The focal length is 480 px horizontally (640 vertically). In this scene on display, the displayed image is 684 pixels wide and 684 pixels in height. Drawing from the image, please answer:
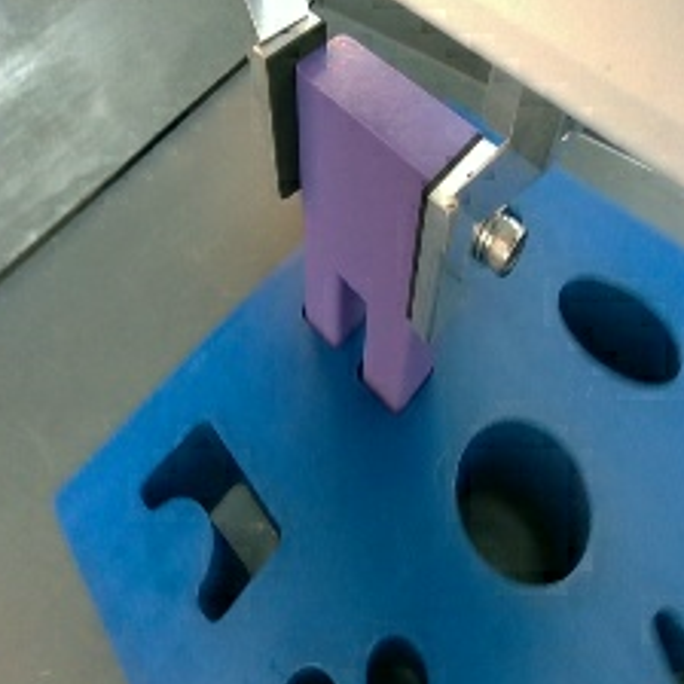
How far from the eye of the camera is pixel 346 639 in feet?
0.478

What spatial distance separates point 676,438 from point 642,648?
55 millimetres

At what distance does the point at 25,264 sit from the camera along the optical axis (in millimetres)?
304

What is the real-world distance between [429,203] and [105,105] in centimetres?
30.0

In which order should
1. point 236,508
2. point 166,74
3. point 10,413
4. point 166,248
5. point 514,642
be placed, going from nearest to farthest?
point 514,642
point 236,508
point 10,413
point 166,248
point 166,74

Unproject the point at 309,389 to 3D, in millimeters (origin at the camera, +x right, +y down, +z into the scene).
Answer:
(-12, 14, 184)

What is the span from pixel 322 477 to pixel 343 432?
0.049ft

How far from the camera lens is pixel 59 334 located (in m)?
0.276

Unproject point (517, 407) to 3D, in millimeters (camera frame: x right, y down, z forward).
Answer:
(63, 18, 171)

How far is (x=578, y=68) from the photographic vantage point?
0.217ft

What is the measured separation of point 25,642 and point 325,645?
146mm

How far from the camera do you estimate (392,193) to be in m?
0.122

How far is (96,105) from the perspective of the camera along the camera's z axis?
323mm

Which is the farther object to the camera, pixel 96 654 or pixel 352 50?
pixel 96 654

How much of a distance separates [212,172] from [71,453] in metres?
0.160

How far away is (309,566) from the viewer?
0.156 meters

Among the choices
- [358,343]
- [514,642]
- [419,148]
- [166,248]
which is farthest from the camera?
[166,248]

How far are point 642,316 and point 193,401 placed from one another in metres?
0.178

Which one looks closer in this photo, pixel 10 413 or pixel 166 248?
pixel 10 413

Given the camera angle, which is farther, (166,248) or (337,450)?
(166,248)

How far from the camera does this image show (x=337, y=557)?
15.7cm

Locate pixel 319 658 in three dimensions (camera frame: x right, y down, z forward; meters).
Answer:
(-0.007, 0.071, 0.144)

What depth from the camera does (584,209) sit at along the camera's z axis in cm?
20.7
